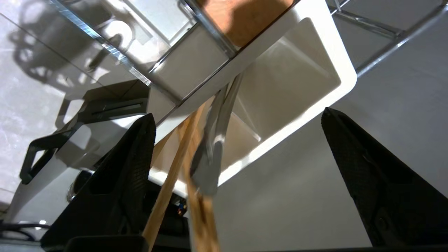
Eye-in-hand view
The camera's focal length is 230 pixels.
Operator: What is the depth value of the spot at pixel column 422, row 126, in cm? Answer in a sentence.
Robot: In this image, the depth of the spot at pixel column 422, row 126 is roughly 47.0 cm.
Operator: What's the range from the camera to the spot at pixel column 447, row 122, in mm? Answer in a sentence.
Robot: The spot at pixel column 447, row 122 lies at roughly 448 mm from the camera.
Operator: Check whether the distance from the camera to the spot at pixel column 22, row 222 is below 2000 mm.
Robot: Yes.
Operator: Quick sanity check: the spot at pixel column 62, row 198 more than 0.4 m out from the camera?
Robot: Yes.
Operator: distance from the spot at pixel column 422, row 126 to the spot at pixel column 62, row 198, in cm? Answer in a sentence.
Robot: From the spot at pixel column 422, row 126 to the spot at pixel column 62, row 198 it is 91.6 cm.
